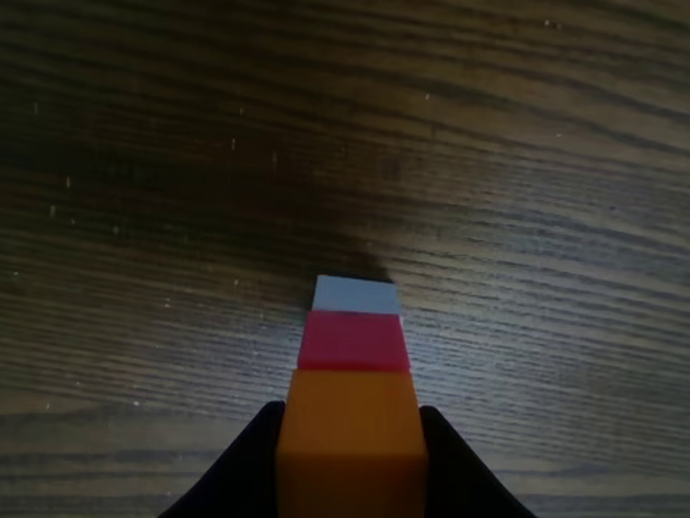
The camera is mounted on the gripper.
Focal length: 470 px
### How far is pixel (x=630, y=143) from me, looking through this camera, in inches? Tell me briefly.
From where the picture was taken, pixel (x=630, y=143) is about 5.6 in away.

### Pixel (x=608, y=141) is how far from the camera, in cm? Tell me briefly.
Pixel (x=608, y=141) lies at roughly 14.2 cm from the camera.

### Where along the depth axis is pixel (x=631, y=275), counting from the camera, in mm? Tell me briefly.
The distance between the lens and pixel (x=631, y=275) is 154 mm.

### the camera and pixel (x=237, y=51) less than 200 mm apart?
yep

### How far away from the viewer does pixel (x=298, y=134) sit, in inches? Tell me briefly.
Pixel (x=298, y=134) is at a depth of 5.6 in.

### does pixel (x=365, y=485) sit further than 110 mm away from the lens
nope

